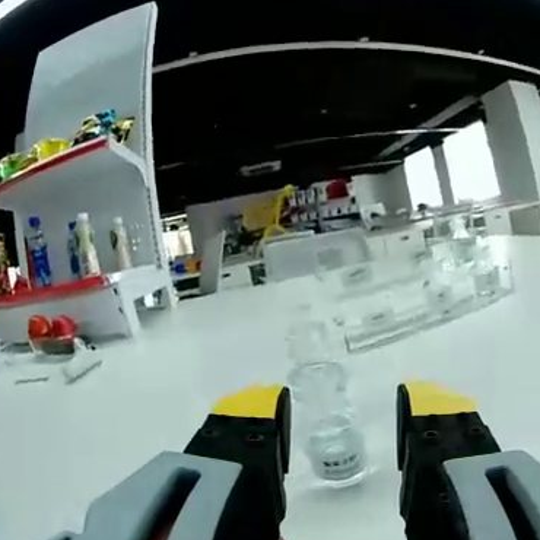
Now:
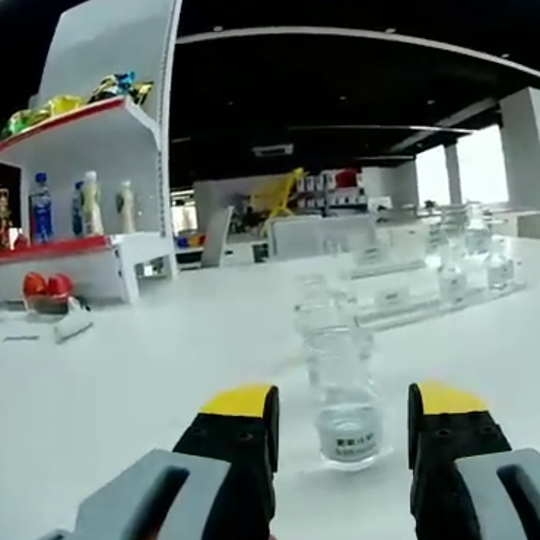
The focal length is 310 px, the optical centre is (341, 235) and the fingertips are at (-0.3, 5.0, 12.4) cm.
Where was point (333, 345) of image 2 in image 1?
[309, 383]
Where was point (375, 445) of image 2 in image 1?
[359, 465]
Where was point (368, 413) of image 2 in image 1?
[350, 437]
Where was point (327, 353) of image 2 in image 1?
[305, 390]
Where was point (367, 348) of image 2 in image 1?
[341, 381]
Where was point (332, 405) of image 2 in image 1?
[317, 431]
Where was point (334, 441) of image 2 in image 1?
[322, 463]
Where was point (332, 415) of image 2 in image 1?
[318, 440]
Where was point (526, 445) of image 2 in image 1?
[515, 447]
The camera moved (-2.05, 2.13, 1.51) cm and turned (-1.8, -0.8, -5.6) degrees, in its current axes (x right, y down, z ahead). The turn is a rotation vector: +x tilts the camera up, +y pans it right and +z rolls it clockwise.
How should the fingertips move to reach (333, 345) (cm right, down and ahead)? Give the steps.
Same point in image 1: (309, 383)
Lens distortion: too large to triangulate
Depth by eye ≈ 16.5 cm
Right of the camera ≈ -0.4 cm
Down from the camera ≈ 6.2 cm
From the fingertips = (right, down, depth) - fingertips = (-0.4, 6.2, 16.5) - (-0.3, 5.0, 12.4) = (-0.1, 1.2, 4.1) cm
Between the fingers? no
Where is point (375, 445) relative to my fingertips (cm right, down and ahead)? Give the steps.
Same point in image 1: (359, 465)
Lens distortion: too large to triangulate
Depth by eye ≈ 15.7 cm
Right of the camera ≈ 2.1 cm
Down from the camera ≈ 12.9 cm
From the fingertips = (right, down, depth) - fingertips = (2.1, 12.9, 15.7) - (-0.3, 5.0, 12.4) = (2.4, 7.9, 3.3) cm
Between the fingers? no
